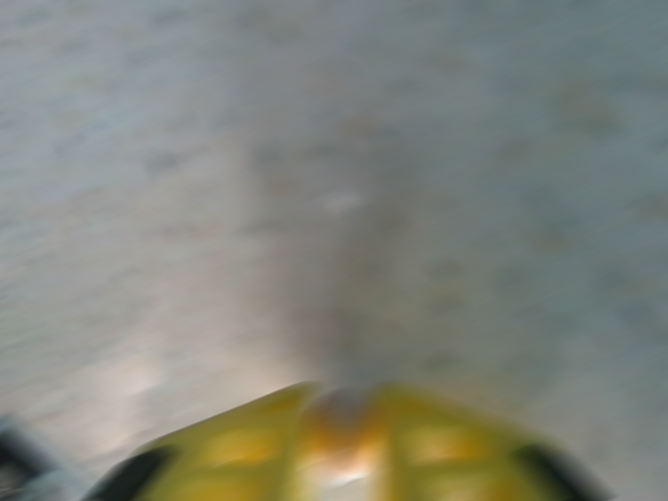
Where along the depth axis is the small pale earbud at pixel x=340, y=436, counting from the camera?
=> 0.086m
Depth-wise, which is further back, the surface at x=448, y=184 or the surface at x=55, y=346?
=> the surface at x=55, y=346
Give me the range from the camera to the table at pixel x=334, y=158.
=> 0.073m
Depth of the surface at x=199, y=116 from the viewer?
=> 0.080m
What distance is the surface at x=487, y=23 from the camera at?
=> 0.055m
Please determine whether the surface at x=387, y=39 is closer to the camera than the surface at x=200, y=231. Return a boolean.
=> true
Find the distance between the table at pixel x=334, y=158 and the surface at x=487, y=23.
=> 0.031m
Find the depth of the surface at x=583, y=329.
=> 0.070m
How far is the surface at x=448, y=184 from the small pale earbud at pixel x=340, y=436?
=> 0.056m
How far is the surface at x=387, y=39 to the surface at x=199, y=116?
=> 0.040m
